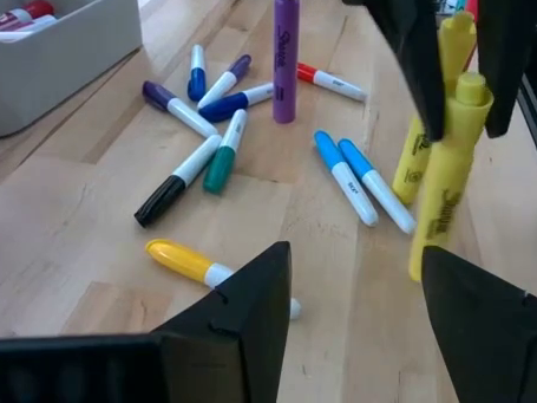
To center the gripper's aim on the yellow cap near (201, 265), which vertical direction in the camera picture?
down
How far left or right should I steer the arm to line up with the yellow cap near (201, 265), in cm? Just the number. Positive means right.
-7.4
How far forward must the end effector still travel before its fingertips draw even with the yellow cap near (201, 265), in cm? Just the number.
7.4
